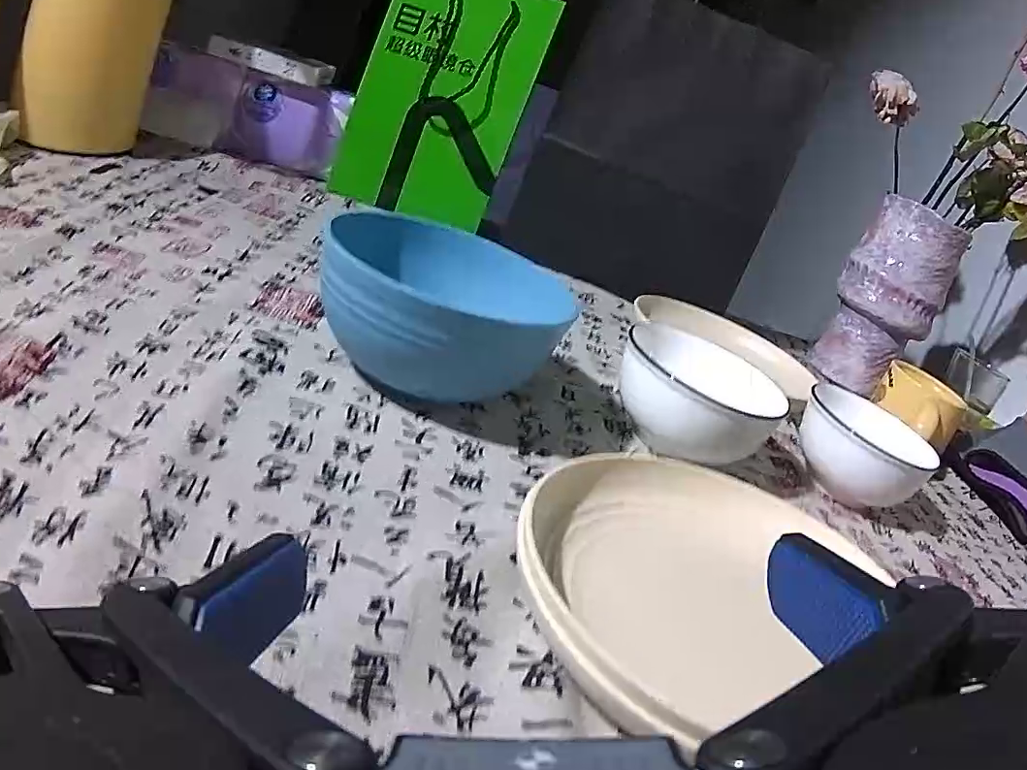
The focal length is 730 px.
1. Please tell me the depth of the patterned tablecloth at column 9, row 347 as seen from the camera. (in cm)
~27.4 centimetres
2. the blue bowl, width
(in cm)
~12.8 centimetres
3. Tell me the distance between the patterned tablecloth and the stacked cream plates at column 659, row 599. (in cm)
~32.5 centimetres
